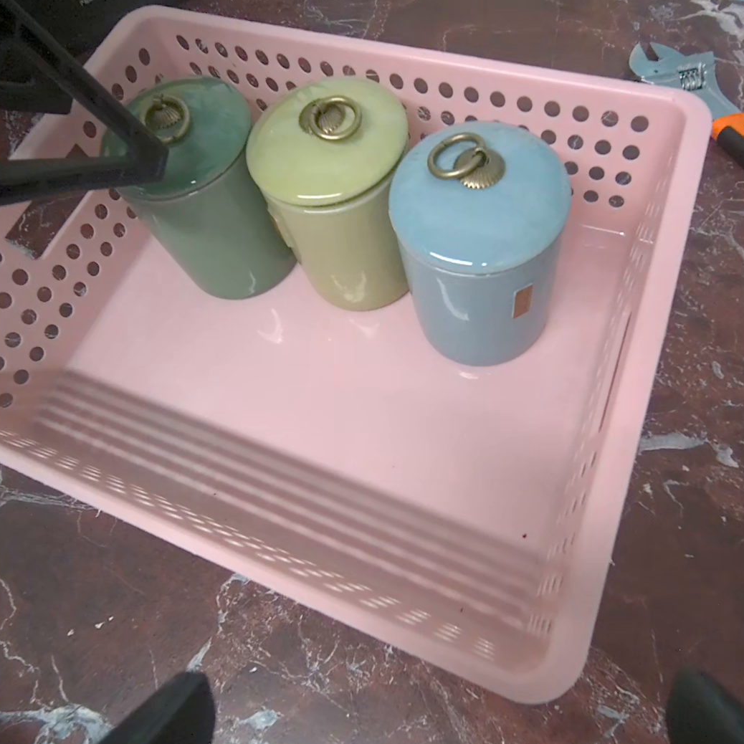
The blue tea canister at pixel x=479, y=186 less wide than 100 mm?
yes

So how far away from us is the pink basket at pixel x=408, y=488 in this picture?
259 mm

Say which is more distant from the camera: the blue tea canister at pixel x=479, y=186 or the green canister at pixel x=202, y=210.
the green canister

Please give distance of the green canister at pixel x=202, y=210 from the pink basket at pixel x=408, y=488.
170 mm

